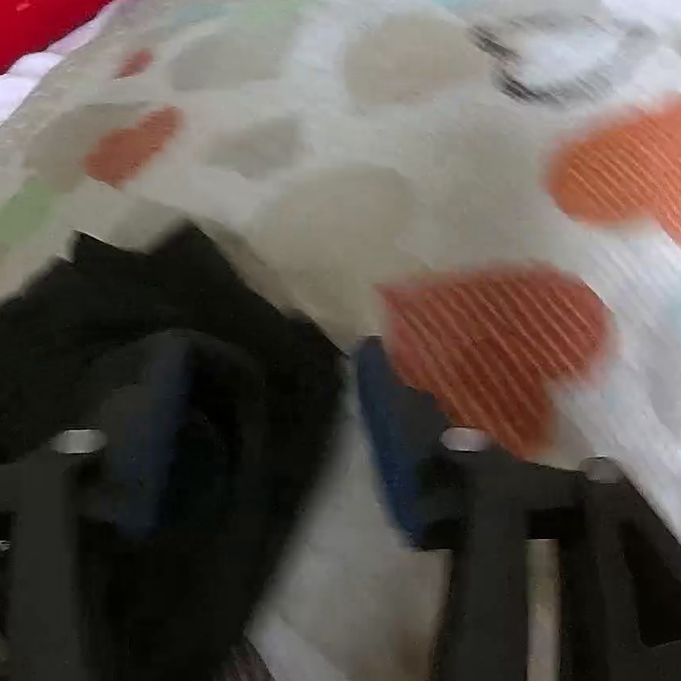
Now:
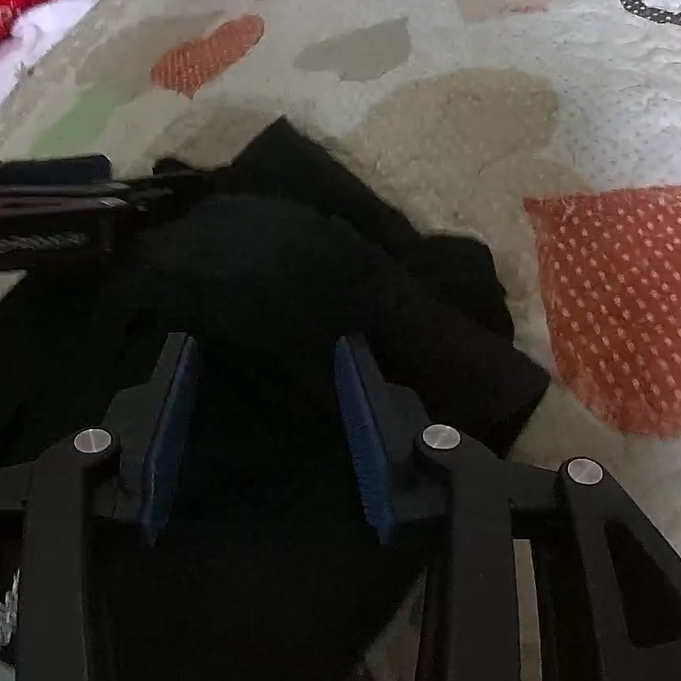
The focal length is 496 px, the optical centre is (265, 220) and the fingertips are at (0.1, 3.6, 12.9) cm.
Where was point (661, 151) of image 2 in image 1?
[508, 231]
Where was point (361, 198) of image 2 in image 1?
[242, 294]
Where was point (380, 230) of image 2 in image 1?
[257, 321]
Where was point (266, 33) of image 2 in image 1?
[183, 126]
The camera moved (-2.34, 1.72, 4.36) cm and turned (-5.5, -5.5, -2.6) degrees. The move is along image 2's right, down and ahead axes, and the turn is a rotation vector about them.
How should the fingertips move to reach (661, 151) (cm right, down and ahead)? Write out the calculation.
In image 1: (508, 231)
Lens distortion: too large to triangulate
Estimated depth ≈ 13.4 cm
Right of the camera ≈ 14.1 cm
Down from the camera ≈ -2.5 cm
Offset = (right, down, depth) − fingertips = (14.1, -2.5, 13.4) − (0.1, 3.6, 12.9) = (14.0, -6.1, 0.5) cm
Would the fingertips close on that exact spot? no
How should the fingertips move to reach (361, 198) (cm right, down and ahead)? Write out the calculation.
In image 1: (242, 294)
Lens distortion: small
Corrected for the turn = (242, 294) rotated by (5.5, 5.5, 2.6) degrees = (287, 246)
Shift in x = 287 − 361 = -74 px
Pixels from centre = 287 − 265 = 22 px
Depth = (focal length × move right − pixels from centre × move ahead) / shift = (496 × (-2.34) − 22 × 4.36) / (-74) = (-1160.64 − 95.92) / (-74) = -1256.56 / (-74) = 17.0 cm
Right of the camera = (x − centre x) × depth / focal length = (361 − 265) × 17.0 / 496 = 3.3 cm
Down from the camera = (y − centre y) × depth / focal length = (198 − 220) × 17.0 / 496 = -0.8 cm
Offset = (right, down, depth) − fingertips = (3.3, -0.8, 17.0) − (0.1, 3.6, 12.9) = (3.2, -4.4, 4.1) cm
Would the fingertips close on that exact spot? no
